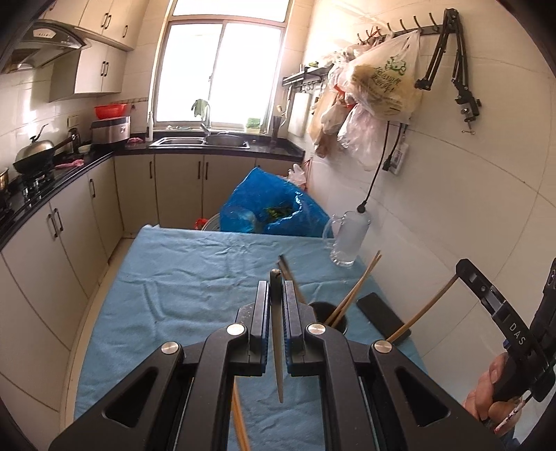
How far back from the lens is the surface at (456, 225)? Answer in metres. A rough figure will do.
0.41 meters.

Tell me the distance from the viewpoint to the blue cloth @ (195, 278). Answer in metres. A rough figure will do.
0.47 meters.

Camera-to-surface at (113, 142) range? Answer in metres. A rough figure will do.
1.09 meters.

dist the blue cloth @ (195, 278) to the surface at (353, 90)? Answer in metres. A rough figure will do.
0.71 meters.

